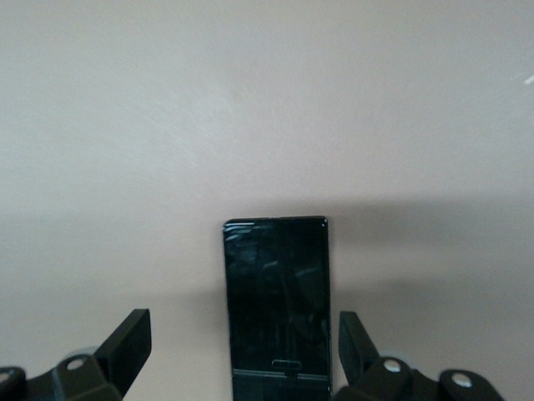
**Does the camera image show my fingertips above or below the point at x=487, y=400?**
above

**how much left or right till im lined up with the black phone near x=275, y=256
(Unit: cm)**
right: 1.6 cm

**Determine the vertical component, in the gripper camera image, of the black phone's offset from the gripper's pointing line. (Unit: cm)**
up: 1.8 cm

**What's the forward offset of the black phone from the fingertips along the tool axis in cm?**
5.1 cm

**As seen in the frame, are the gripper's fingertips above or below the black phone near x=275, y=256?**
below

